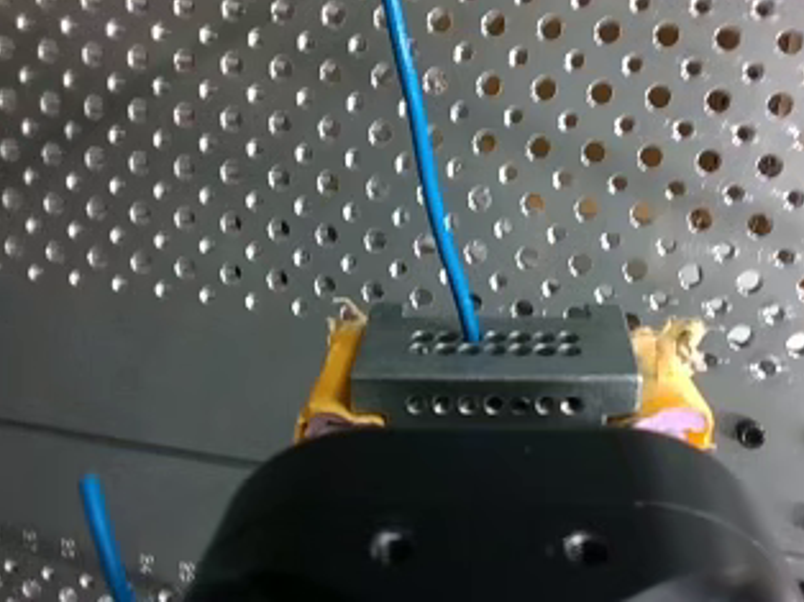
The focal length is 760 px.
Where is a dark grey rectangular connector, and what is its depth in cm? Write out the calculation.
Position in the image: (549, 370)
Endpoints: (354, 366), (636, 366)
Span in the image = 636 - 354 = 282 px
Actual span: about 4.1 cm
Distance = focal length * actual span / span in the image = 760 * 4.1 / 282 = 11.0 cm
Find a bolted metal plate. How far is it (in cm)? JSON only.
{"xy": [736, 157], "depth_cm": 26.6}
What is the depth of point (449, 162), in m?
0.286
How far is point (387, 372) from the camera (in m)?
0.111
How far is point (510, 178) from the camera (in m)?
0.284
